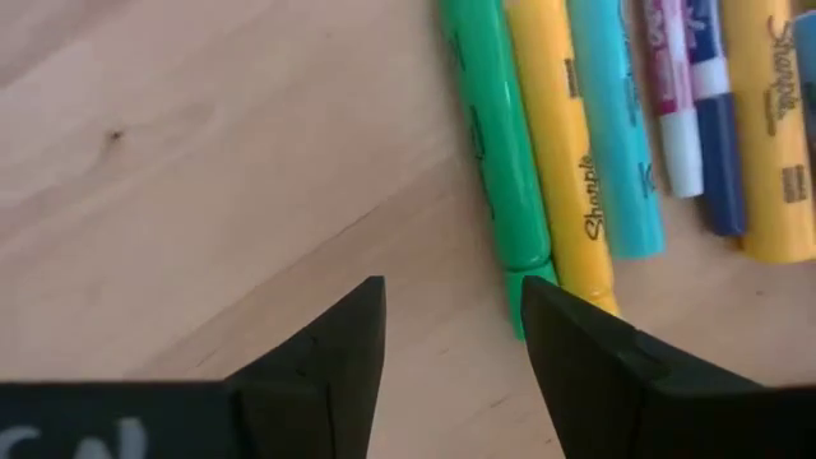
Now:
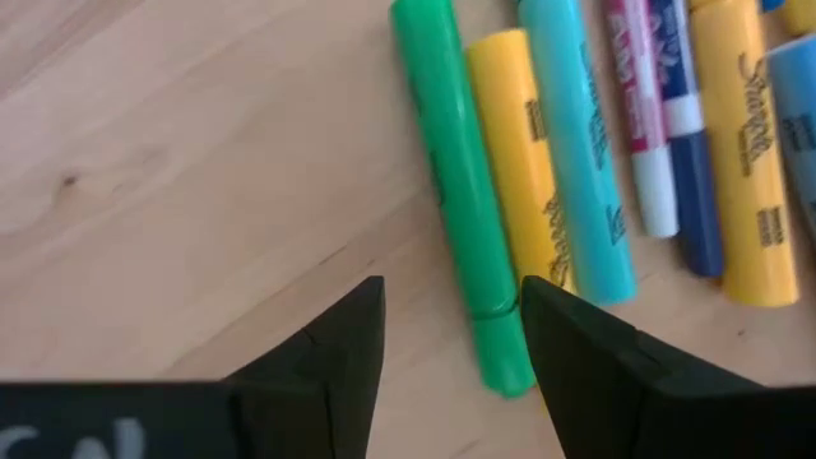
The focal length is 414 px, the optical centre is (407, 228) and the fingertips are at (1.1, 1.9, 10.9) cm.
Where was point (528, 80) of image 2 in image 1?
[566, 37]
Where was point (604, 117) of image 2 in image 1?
[635, 80]
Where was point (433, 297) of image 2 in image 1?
[469, 250]
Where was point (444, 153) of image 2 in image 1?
[483, 108]
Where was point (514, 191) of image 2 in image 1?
[550, 145]
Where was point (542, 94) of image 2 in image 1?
[578, 55]
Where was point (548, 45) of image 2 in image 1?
[585, 6]
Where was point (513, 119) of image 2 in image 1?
[551, 76]
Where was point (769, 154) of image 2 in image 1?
[794, 114]
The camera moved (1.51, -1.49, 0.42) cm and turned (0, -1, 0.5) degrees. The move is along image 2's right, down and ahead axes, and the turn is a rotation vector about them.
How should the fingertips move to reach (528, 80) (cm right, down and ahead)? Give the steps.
In image 1: (566, 37)
Lens distortion: small
With the camera's turn undone = (566, 37) rotated by (0, 1, -0.5) degrees = (573, 34)
Parallax in y = 34 - 80 = -46 px
Pixels from centre = 34 - 228 = -194 px
Depth = (focal length * move down - pixels from centre * move ahead) / parallax = (414 * (-1.49) - (-194) * 0.42) / (-46) = (-616.86 - (-81.48)) / (-46) = -535.38 / (-46) = 11.6 cm
Right of the camera = (x - centre x) * depth / focal length = (528 - 407) * 11.6 / 414 = 3.4 cm
Down from the camera = (y - centre y) * depth / focal length = (80 - 228) * 11.6 / 414 = -4.1 cm
From the fingertips = (right, down, depth) - fingertips = (3.4, -4.1, 11.6) - (1.1, 1.9, 10.9) = (2.3, -6.0, 0.7) cm
Between the fingers? no
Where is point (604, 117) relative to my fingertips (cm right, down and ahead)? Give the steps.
In image 1: (635, 80)
Lens distortion: small
With the camera's turn undone = (635, 80) rotated by (0, 1, -0.5) degrees = (643, 77)
Parallax in y = 77 - 117 = -40 px
Pixels from centre = 77 - 228 = -151 px
Depth = (focal length * move down - pixels from centre * move ahead) / parallax = (414 * (-1.49) - (-151) * 0.42) / (-40) = (-616.86 - (-63.42)) / (-40) = -553.44 / (-40) = 13.8 cm
Right of the camera = (x - centre x) * depth / focal length = (604 - 407) * 13.8 / 414 = 6.6 cm
Down from the camera = (y - centre y) * depth / focal length = (117 - 228) * 13.8 / 414 = -3.7 cm
From the fingertips = (right, down, depth) - fingertips = (6.6, -3.7, 13.8) - (1.1, 1.9, 10.9) = (5.5, -5.6, 2.9) cm
Between the fingers? no
